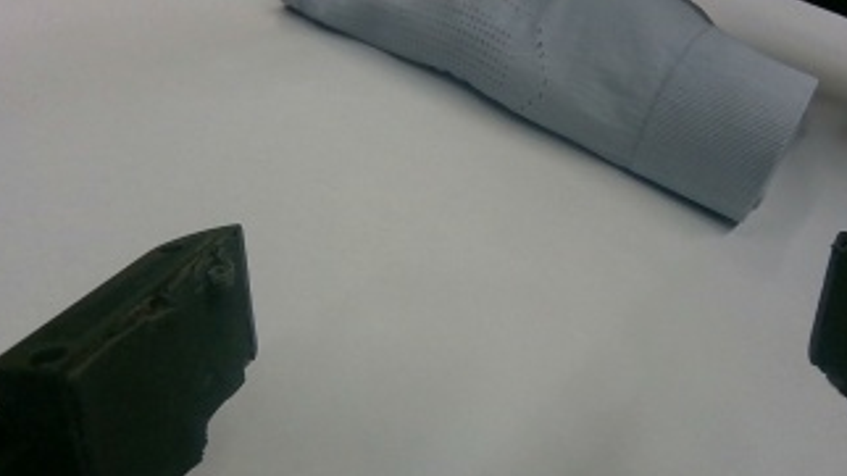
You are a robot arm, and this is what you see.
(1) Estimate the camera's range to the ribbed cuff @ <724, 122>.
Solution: ~24.6 cm
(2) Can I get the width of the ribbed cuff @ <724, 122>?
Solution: ~5.7 cm
